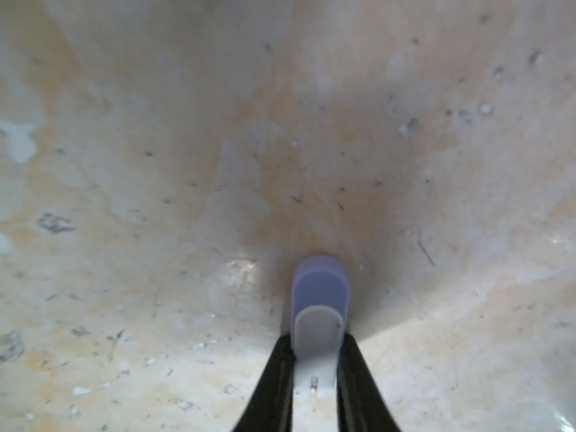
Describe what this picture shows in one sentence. A gripper with two dark fingers holds a small purple and grey object over a beige, stone-like surface with dark specks and pits.
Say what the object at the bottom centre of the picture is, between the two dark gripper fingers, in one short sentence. It is a small, rounded, elongated object that is bluish-purple at one end and pale grey at the other, but exactly what it is isn't clear.
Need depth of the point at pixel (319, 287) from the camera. 3.0 inches.
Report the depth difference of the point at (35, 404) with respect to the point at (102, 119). 2.1 inches.
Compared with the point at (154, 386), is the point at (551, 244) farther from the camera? No.
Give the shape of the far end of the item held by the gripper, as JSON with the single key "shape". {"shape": "rounded"}
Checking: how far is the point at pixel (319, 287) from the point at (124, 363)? 3.5 inches.
